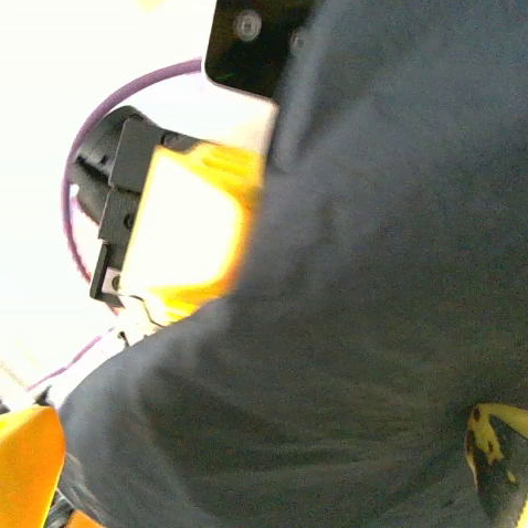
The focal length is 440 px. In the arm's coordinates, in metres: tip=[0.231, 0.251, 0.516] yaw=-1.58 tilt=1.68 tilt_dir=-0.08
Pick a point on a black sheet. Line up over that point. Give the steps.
Black sheet: pixel (428, 278)
Where the gripper would land: (263, 428)
Offset right in the image ≈ 0.042 m
Offset up in the image ≈ -0.013 m, ignoring height (the point only appears above the landing spot because of the viewpoint)
Image right, in the arm's axes = (cos(yaw), sin(yaw)) = (cos(-1.58), sin(-1.58)) = (-0.009, -1.000)
Image up, in the arm's axes = (-sin(yaw), cos(yaw)) = (1.000, -0.009)
Move = offset right × image right + offset up × image up = 0.042 × (-0.009, -1.000) + (-0.013) × (1.000, -0.009) = (-0.013, -0.042) m
Goal = tip + move = (0.231, 0.251) + (-0.013, -0.042) = (0.218, 0.209) m
Length of the move = √((-0.013)² + (-0.042)²) = 0.044 m
Lined up to begin with (within 0.02 m)? 0.044 ≥ 0.02, so no
